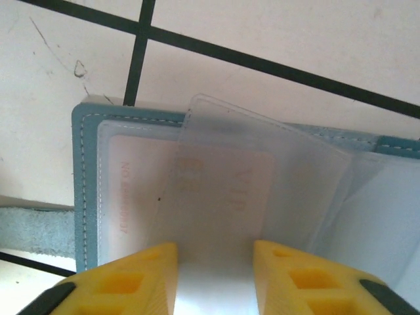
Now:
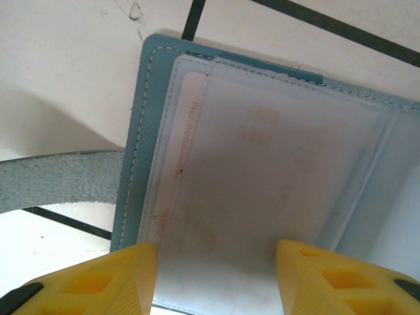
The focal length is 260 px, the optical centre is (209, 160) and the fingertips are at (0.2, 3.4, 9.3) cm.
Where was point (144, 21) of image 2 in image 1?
[88, 78]
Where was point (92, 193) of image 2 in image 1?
[53, 248]
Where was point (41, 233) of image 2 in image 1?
[15, 278]
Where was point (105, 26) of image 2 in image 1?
[52, 84]
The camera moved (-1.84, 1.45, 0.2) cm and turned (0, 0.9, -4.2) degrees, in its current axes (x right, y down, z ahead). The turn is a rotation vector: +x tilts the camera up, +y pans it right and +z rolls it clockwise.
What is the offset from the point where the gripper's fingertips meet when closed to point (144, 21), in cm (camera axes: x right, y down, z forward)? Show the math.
Match in image 1: (88, 78)
Lens distortion: small
Corrected for the turn = (88, 78) rotated by (0, -0.9, 4.2) degrees = (89, 69)
Disparity in x = 89 - 144 = -55 px
Pixels from centre = 89 - 209 = -120 px
Depth = (focal length * move right - pixels from centre * move ahead) / disparity = (260 * (-1.84) - (-120) * 0.2) / (-55) = (-478.4 - (-24)) / (-55) = -454.4 / (-55) = 8.3 cm
Right of the camera = (x - centre x) * depth / focal length = (144 - 209) * 8.3 / 260 = -2.1 cm
Down from the camera = (y - centre y) * depth / focal length = (21 - 160) * 8.3 / 260 = -4.4 cm
Offset = (right, down, depth) - fingertips = (-2.1, -4.4, 8.3) - (0.2, 3.4, 9.3) = (-2.3, -7.8, -1.0) cm
Between the fingers? no
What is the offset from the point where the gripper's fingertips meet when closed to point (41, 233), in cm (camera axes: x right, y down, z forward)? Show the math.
Match in image 1: (15, 278)
Lens distortion: small
Corrected for the turn = (15, 278) rotated by (0, -0.9, 4.2) degrees = (0, 265)
Disparity in x = 0 - 41 = -41 px
Pixels from centre = 0 - 209 = -209 px
Depth = (focal length * move right - pixels from centre * move ahead) / disparity = (260 * (-1.84) - (-209) * 0.2) / (-41) = (-478.4 - (-41.8)) / (-41) = -436.6 / (-41) = 10.6 cm
Right of the camera = (x - centre x) * depth / focal length = (41 - 209) * 10.6 / 260 = -6.8 cm
Down from the camera = (y - centre y) * depth / focal length = (233 - 160) * 10.6 / 260 = 3.0 cm
Offset = (right, down, depth) - fingertips = (-6.8, 3.0, 10.6) - (0.2, 3.4, 9.3) = (-7.0, -0.4, 1.3) cm
Between the fingers? no
